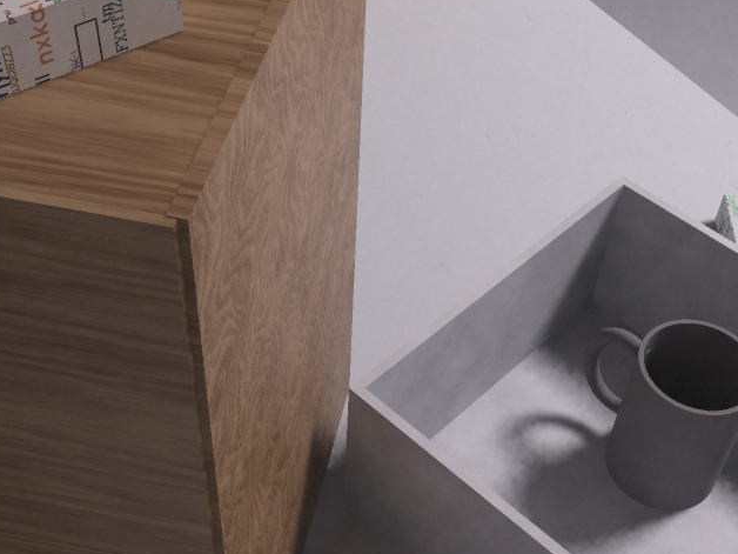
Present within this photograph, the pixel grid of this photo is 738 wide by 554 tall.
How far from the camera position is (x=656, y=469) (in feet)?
2.25

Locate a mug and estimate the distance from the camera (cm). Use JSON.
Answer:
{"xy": [664, 432], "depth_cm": 66.0}

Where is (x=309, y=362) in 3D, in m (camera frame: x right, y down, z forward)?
(-0.031, 0.044, 0.576)

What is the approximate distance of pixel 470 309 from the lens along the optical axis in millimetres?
673

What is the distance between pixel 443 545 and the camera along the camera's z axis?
638 mm

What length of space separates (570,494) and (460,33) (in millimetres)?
515

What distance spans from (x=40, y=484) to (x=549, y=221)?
554 millimetres

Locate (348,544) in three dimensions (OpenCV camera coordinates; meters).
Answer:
(-0.013, 0.165, 0.690)

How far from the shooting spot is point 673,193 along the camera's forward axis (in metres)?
0.93

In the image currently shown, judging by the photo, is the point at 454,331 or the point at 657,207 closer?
the point at 454,331

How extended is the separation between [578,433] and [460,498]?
181mm

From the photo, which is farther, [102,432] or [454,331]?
[454,331]

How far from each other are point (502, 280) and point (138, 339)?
36.8 cm

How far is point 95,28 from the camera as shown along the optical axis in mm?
351

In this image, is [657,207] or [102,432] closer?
[102,432]

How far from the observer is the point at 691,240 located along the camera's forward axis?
73.1cm

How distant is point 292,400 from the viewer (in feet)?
1.78

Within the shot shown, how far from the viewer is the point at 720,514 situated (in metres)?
0.71
